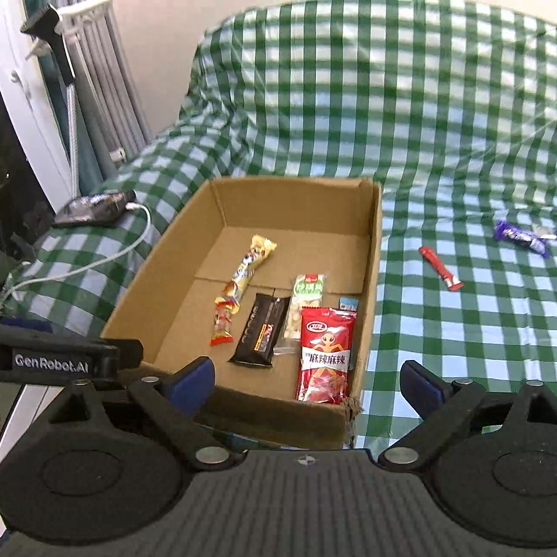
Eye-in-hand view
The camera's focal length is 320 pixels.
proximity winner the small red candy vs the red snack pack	The red snack pack.
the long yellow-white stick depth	17.4in.
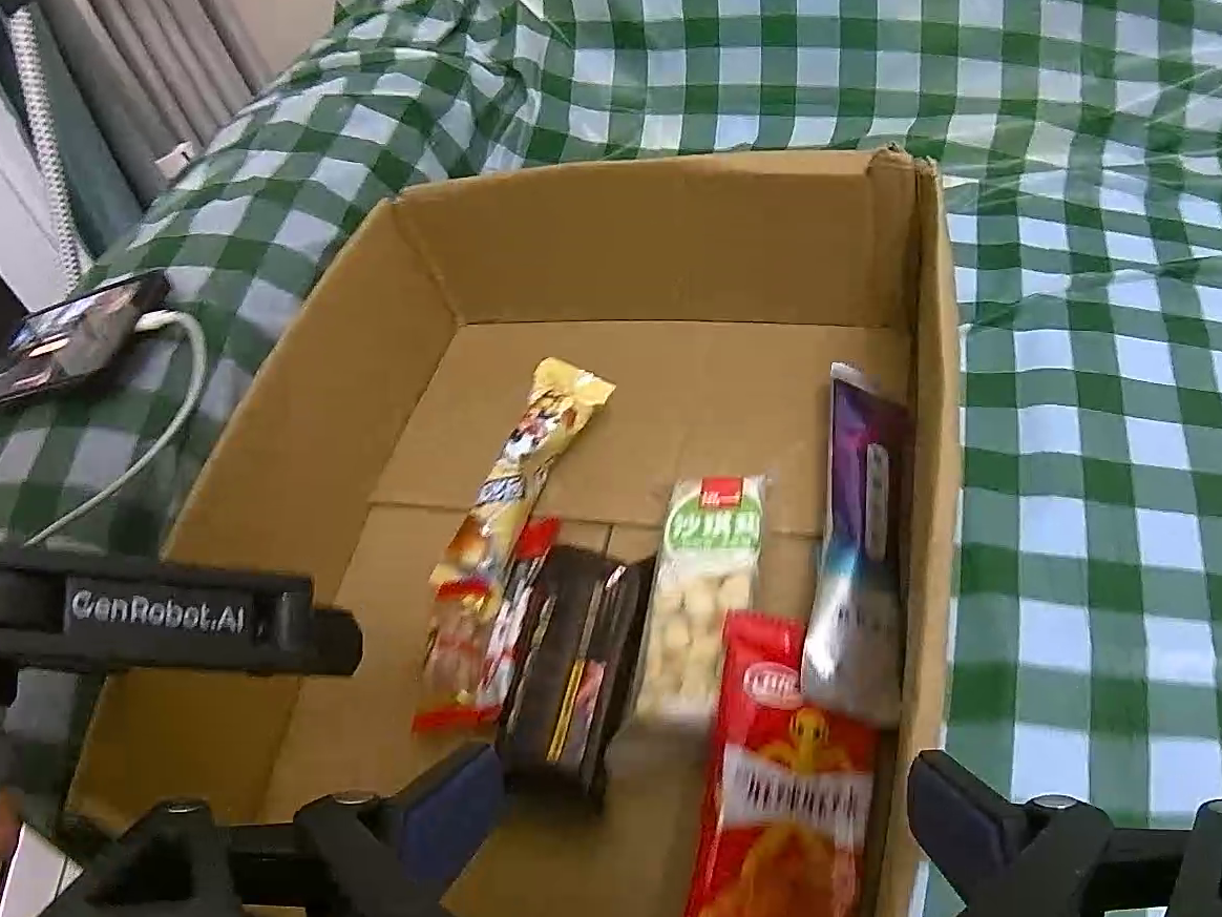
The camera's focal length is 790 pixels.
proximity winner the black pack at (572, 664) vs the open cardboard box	The open cardboard box.
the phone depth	11.7in.
